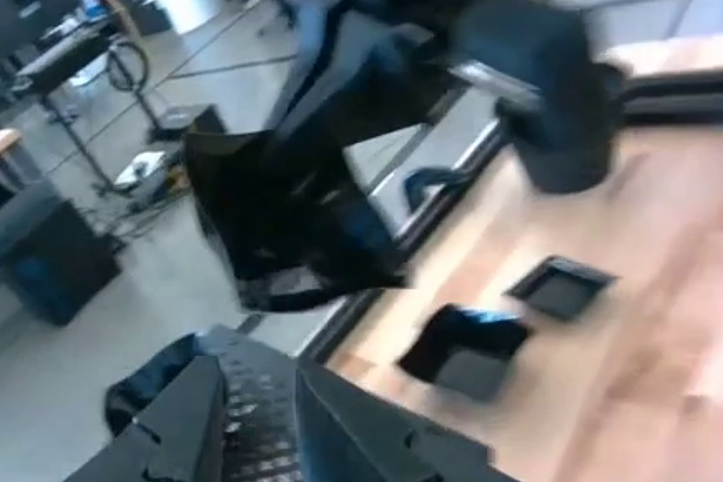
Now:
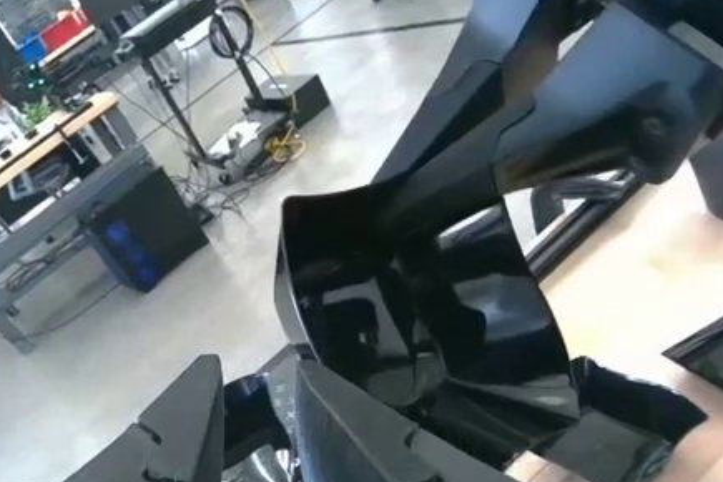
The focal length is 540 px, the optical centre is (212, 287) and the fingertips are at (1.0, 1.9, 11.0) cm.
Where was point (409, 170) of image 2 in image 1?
[279, 123]
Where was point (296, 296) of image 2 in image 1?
[227, 248]
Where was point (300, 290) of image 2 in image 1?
[228, 240]
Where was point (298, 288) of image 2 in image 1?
[226, 238]
